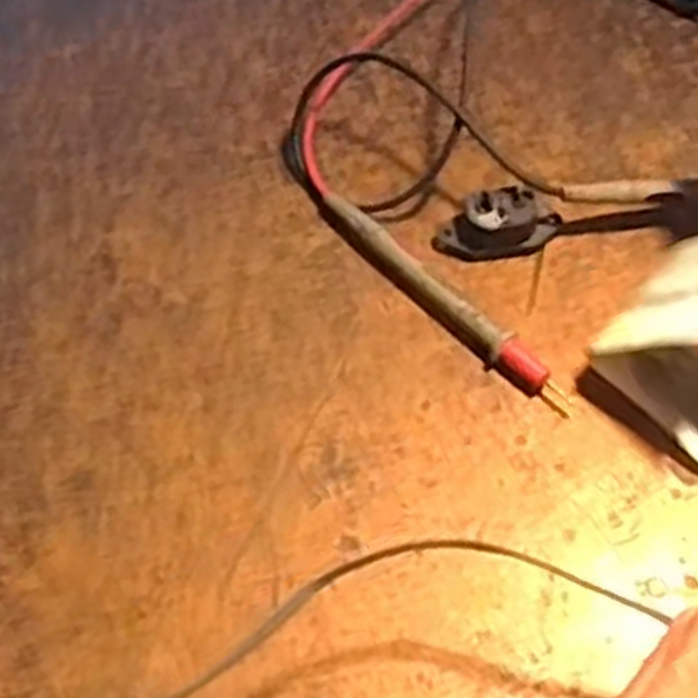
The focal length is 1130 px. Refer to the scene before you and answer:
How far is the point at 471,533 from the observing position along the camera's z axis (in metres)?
0.368

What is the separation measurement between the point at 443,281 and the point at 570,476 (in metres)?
0.087

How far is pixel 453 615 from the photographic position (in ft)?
1.171

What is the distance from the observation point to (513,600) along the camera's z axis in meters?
0.359

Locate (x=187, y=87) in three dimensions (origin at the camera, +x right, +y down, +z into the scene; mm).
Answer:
(-66, -108, 470)

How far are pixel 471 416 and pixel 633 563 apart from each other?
7.3cm

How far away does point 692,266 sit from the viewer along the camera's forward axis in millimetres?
382

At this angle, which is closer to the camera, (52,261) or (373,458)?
(373,458)

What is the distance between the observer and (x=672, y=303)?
14.44 inches

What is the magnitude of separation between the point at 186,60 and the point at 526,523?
245 mm

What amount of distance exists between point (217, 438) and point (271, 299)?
0.187ft

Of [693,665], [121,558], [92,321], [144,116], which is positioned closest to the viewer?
[693,665]

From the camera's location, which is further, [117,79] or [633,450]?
[117,79]

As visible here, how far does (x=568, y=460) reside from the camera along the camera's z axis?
38.0cm

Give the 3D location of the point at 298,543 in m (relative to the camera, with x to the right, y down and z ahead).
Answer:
(-0.016, 0.063, 0.371)

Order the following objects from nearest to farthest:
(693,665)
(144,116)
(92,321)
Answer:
(693,665), (92,321), (144,116)

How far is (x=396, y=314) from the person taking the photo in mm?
412

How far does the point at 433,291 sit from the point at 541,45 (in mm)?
139

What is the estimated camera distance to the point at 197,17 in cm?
49.1

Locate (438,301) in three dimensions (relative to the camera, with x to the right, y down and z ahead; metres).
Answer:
(0.032, -0.017, 0.403)

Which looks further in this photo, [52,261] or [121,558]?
[52,261]

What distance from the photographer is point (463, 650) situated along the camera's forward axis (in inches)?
13.83

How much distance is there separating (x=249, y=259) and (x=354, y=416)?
0.254ft
